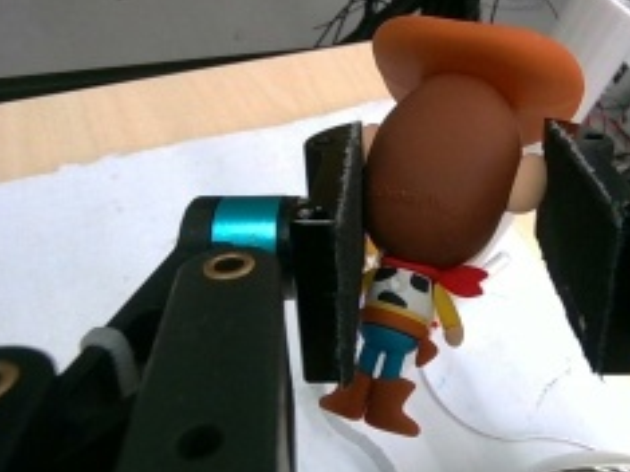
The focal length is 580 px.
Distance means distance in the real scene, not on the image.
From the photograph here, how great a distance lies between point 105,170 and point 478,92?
32.8cm

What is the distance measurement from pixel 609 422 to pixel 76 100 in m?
0.423

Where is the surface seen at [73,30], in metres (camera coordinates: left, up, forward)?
(0.541, 0.470, 1.398)

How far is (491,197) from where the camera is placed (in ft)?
0.346

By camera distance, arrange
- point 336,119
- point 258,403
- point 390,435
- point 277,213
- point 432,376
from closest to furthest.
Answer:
point 258,403
point 277,213
point 390,435
point 432,376
point 336,119

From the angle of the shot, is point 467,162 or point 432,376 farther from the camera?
point 432,376

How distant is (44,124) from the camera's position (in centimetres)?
42.8

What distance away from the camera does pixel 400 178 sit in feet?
0.349

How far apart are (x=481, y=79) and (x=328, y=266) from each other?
0.058 metres

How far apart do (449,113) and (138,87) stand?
40.1 cm

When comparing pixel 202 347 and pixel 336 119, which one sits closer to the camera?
pixel 202 347

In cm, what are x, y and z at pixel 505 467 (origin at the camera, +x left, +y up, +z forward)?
(-10.1, -12.3, 30.2)

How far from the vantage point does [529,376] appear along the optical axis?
348 millimetres

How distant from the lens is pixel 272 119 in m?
0.460

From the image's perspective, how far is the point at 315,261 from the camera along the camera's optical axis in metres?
0.086

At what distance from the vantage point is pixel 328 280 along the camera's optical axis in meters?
0.087

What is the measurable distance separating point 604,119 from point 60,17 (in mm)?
1441

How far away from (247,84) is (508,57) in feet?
1.295

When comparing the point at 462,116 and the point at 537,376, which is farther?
the point at 537,376

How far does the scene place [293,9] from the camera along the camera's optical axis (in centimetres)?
159.5

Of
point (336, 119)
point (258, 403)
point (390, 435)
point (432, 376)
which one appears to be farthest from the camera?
point (336, 119)

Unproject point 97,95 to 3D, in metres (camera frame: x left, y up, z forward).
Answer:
(0.158, 0.105, 0.454)

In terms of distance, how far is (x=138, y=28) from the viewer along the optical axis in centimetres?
144.3
